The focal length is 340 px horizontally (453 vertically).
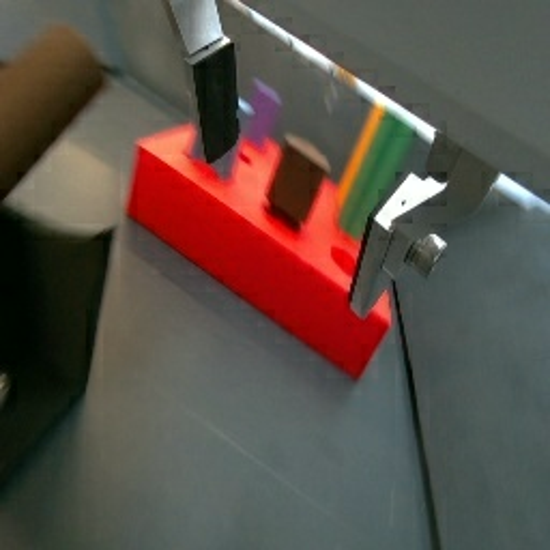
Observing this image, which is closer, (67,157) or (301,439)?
(301,439)

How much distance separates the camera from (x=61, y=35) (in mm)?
149

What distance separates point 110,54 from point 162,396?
19.21 inches

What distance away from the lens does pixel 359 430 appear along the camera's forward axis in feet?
0.804

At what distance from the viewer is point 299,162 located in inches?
10.64

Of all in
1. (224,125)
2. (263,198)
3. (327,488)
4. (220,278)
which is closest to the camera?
(224,125)

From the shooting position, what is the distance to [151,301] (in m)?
0.234

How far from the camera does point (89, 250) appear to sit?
13.7cm

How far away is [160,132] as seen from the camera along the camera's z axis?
0.448m

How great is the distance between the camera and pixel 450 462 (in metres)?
0.235

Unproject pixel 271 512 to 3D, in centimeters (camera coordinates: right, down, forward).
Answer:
(0.2, 9.3, 17.4)

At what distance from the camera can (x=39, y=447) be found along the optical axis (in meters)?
0.145

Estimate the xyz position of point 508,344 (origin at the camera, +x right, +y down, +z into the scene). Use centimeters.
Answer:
(21.0, 4.6, 29.1)

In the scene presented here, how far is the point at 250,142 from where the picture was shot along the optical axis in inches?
16.33

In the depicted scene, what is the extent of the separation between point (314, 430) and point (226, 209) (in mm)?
140

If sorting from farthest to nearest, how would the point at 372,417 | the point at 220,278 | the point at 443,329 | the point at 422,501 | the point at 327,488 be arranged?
the point at 443,329
the point at 220,278
the point at 372,417
the point at 422,501
the point at 327,488

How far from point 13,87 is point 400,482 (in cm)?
27.2

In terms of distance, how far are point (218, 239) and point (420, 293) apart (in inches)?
10.92

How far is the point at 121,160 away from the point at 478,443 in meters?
0.371

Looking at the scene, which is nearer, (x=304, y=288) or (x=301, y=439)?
(x=301, y=439)

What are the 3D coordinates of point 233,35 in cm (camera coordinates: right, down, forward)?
(-5.5, -27.6, 51.2)

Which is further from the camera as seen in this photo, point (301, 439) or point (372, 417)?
point (372, 417)
